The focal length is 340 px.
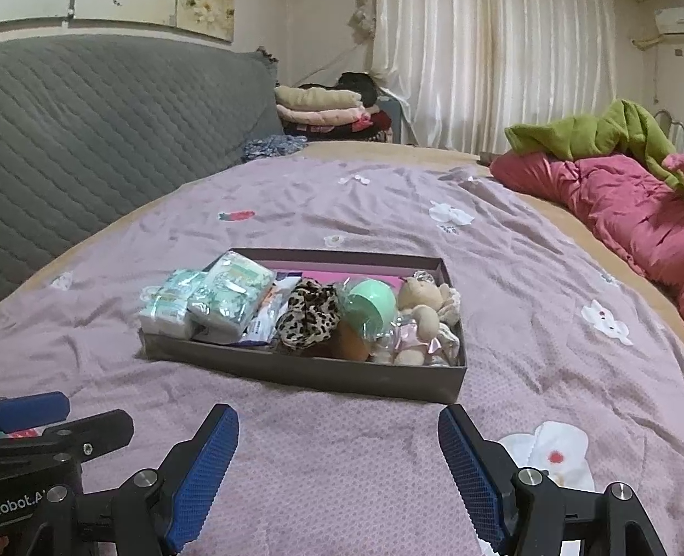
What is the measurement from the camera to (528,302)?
1.267 feet

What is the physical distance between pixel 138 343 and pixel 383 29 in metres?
2.911

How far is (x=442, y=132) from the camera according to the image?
2610 mm

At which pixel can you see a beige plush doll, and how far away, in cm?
(424,306), 28.1 cm

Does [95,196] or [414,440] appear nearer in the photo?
[414,440]

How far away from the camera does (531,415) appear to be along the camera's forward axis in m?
0.234

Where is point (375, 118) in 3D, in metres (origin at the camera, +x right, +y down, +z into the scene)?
(0.216, -1.064, 2.062)

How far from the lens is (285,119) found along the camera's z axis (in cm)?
185.1

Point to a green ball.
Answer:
[370,308]

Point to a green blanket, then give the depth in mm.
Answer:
(594, 133), 787 mm

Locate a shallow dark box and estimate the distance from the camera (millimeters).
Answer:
[303, 369], 258 millimeters

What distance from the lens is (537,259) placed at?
0.505 metres

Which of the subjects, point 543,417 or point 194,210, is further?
point 194,210

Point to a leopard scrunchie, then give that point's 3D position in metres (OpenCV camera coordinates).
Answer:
[307, 314], at (-0.026, 0.028, 0.258)

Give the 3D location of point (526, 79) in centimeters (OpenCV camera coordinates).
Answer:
(152.2, -172.8, 218.2)

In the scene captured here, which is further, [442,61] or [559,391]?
[442,61]

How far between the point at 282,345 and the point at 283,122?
6.279 feet

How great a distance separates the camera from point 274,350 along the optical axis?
0.915ft

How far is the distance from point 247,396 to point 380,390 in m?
0.109

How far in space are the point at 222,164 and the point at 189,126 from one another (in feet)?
0.798

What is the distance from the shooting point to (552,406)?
0.246 metres

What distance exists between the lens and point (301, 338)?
253 mm
